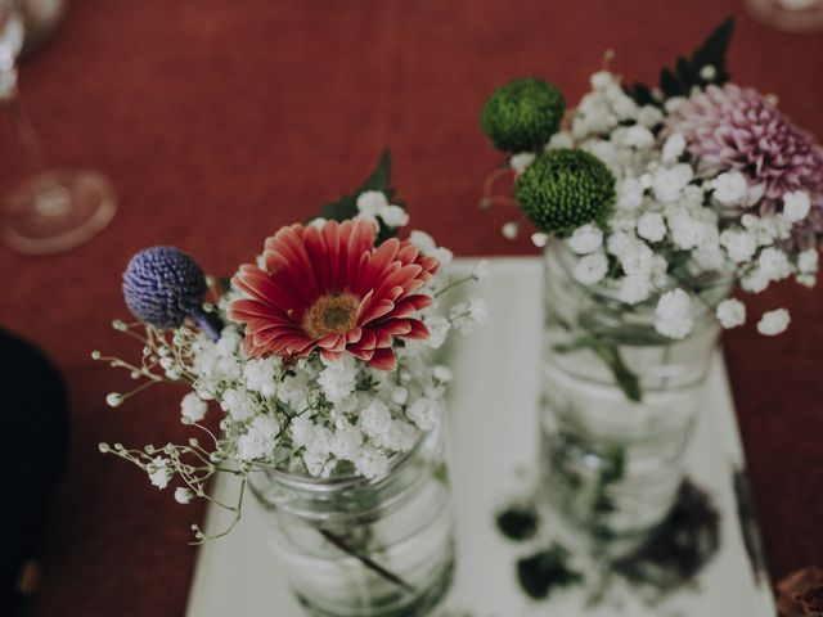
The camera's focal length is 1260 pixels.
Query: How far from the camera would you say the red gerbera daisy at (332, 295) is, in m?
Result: 0.494
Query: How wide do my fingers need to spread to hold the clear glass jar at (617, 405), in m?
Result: 0.076
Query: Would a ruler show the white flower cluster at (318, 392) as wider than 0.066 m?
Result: yes
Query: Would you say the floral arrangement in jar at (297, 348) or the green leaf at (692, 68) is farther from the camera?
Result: green leaf
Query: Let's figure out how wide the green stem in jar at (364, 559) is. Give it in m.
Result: 0.004
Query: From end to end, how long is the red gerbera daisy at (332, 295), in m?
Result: 0.075
